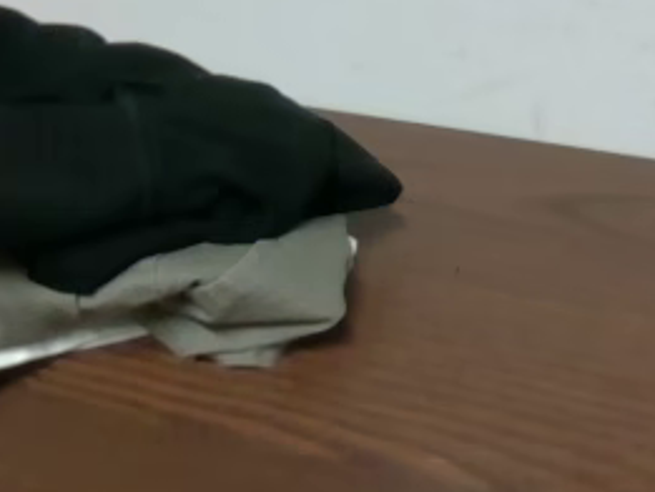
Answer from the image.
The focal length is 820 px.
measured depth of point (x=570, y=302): 43 cm
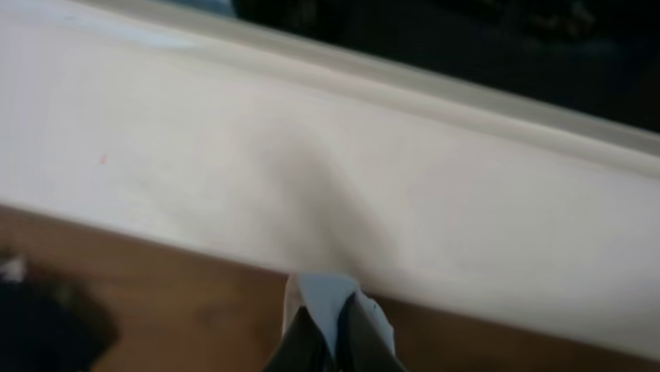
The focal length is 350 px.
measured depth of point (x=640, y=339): 56 cm
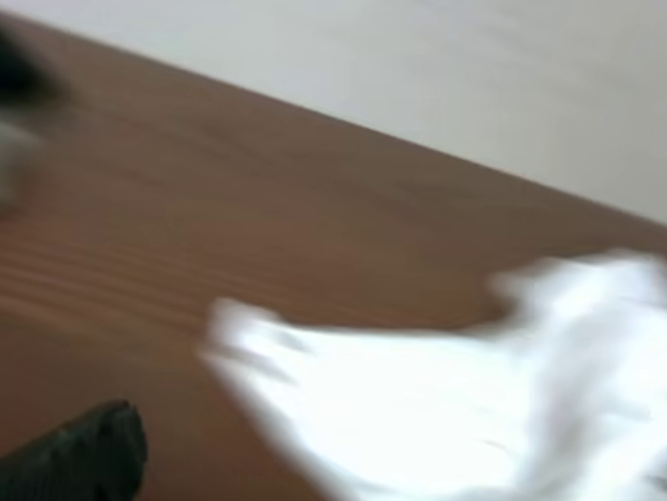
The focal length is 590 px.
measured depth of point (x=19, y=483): 7 cm
